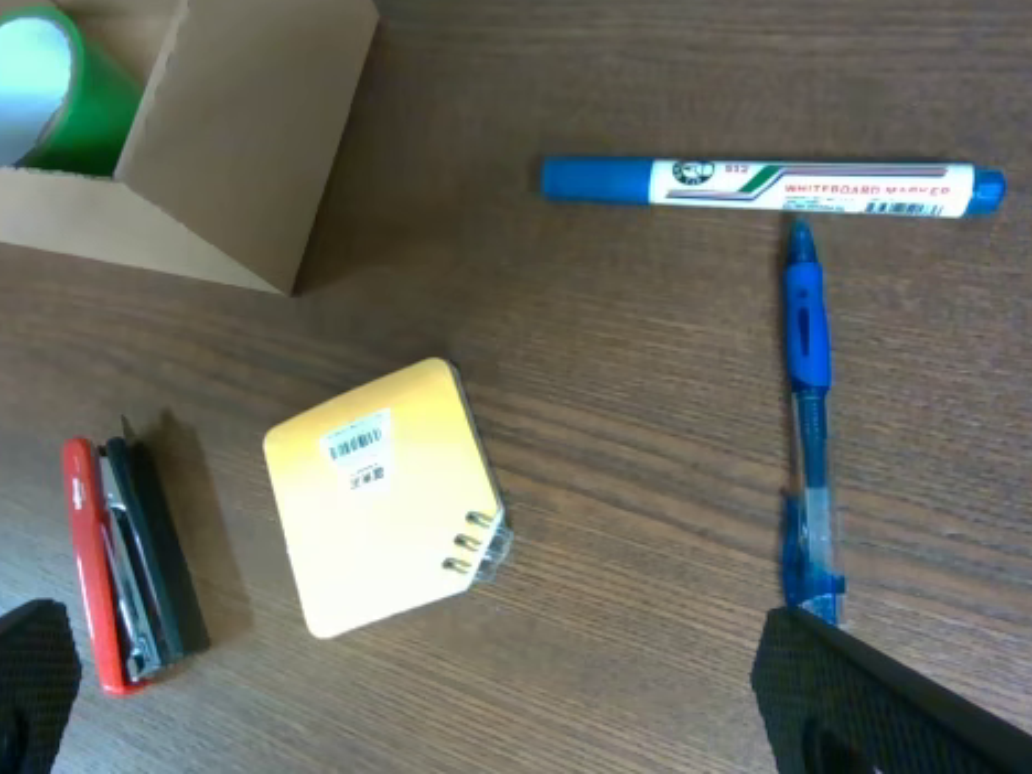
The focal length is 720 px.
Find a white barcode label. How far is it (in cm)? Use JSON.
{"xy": [360, 442], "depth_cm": 25.8}
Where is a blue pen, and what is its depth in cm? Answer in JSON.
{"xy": [814, 585], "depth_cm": 20.8}
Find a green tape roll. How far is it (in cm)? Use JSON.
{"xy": [36, 98], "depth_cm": 33.2}
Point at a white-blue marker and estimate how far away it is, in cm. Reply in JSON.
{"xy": [850, 188], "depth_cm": 22.3}
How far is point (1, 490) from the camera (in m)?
0.330
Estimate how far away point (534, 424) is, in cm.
25.4
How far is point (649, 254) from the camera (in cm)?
25.4
